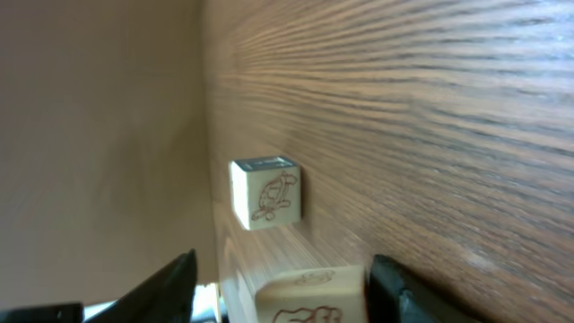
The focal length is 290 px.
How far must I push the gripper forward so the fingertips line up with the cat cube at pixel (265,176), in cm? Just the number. 5.1
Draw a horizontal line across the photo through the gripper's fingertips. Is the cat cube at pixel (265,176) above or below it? above
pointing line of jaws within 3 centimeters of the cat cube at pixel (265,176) yep
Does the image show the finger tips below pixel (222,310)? nope
